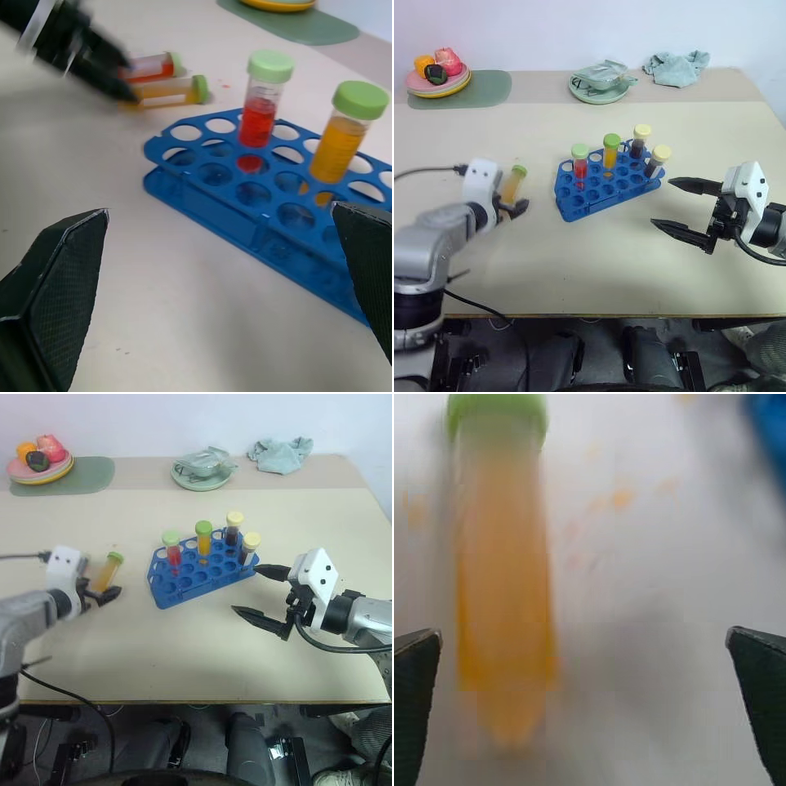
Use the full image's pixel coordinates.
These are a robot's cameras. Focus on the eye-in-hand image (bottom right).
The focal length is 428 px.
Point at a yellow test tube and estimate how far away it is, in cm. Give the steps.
Location: (503, 594)
Endpoints: (454, 557), (548, 554)
Apparent size = sqrt((548 - 454)**2 + (557 - 554)**2) = 94 px
Real size ~ 3.1 cm
Depth = focal length * real size / apparent size = 428 * 3.1 / 94 = 14.1 cm
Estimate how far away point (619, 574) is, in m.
0.141
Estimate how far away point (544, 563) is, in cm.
14.1
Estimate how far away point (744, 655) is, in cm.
9.5
